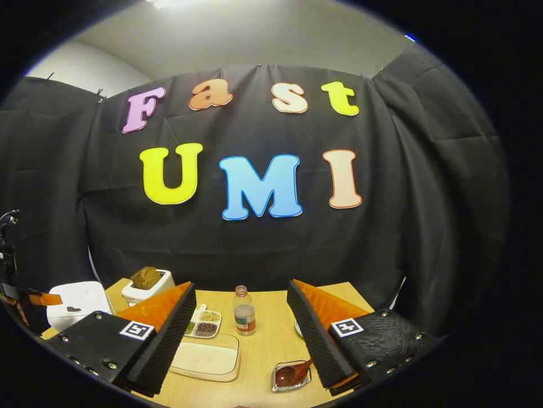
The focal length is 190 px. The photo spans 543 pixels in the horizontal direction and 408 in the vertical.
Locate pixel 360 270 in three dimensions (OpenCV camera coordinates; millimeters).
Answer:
(476, 378, 802)

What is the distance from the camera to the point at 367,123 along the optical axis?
0.82m

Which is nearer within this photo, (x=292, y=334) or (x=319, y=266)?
(x=292, y=334)

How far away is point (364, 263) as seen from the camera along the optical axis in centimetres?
79.8

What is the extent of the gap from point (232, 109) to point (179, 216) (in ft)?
2.07

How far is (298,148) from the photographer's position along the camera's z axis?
783mm

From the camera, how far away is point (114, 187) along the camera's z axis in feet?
2.15

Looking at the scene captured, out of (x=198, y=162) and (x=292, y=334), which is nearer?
(x=292, y=334)

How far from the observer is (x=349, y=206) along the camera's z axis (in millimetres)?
796

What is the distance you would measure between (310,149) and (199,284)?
0.89 m

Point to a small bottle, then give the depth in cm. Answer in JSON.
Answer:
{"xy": [244, 318], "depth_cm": 40.1}

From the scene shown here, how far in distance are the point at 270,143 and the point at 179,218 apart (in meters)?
0.56

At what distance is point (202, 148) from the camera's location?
73.5 centimetres

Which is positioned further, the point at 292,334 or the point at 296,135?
the point at 296,135

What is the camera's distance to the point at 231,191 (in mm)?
746

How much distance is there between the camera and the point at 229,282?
2.451 ft

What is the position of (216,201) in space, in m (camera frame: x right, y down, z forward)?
(-0.230, -0.013, 0.742)

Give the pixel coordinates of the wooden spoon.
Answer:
(292, 374)

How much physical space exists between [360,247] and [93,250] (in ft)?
4.87
